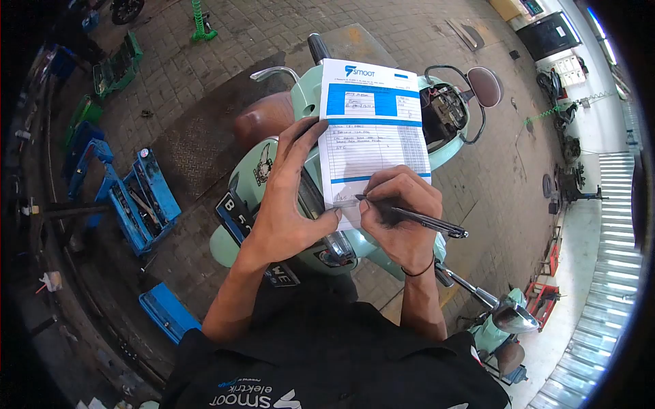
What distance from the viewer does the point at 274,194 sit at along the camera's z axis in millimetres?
211

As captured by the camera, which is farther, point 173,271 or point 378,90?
point 173,271

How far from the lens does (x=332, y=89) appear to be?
0.221 metres

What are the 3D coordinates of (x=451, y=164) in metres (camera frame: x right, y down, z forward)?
(1.125, -0.340, 1.646)

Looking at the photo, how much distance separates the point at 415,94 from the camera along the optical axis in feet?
0.832

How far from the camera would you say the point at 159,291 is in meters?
1.015

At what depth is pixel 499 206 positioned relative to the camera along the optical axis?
72.96 inches

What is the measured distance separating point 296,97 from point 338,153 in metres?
0.160

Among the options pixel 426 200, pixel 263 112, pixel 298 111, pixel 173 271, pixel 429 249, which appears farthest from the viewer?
pixel 173 271

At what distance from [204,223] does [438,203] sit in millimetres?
1404

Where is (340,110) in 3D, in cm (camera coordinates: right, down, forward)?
(1.7, -11.3, 24.1)

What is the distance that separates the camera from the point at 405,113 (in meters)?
0.257

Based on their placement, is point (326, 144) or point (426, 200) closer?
point (426, 200)

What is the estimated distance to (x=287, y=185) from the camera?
0.210 m

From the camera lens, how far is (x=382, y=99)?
0.811ft

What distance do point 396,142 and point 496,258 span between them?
265.2 cm

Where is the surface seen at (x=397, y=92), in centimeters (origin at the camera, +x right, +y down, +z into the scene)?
(9.7, -15.0, 24.8)

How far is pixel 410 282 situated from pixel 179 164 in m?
1.488

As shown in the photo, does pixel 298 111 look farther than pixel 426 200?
Yes

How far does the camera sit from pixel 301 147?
0.217 m

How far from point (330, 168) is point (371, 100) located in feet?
0.349

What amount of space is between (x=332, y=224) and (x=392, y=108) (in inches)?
6.78

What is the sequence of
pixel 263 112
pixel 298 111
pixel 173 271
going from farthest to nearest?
pixel 173 271
pixel 263 112
pixel 298 111
